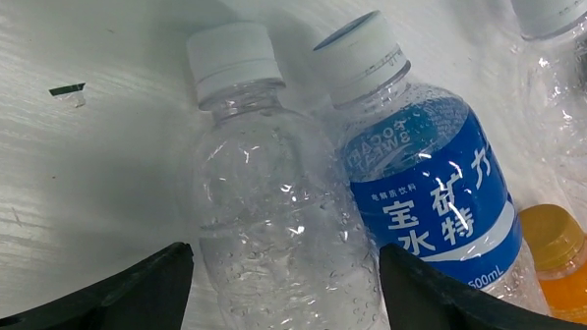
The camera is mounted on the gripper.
Prompt: Tapping the orange bottle at pixel (571, 258) on its left side as the camera sees it: will that move the orange bottle at pixel (571, 258) away from the blue-labelled bottle at pixel (428, 184)?
Response: Yes.

Prompt: After giving the photo a quarter turn to the right, is the gripper above or below the blue-labelled bottle at pixel (428, 184)?
Response: Above.

Prompt: Suppose I flip the picture like a mirror. Where does the white cap at pixel (360, 56) land relative to the orange bottle at pixel (571, 258): right or left?
Response: Right.

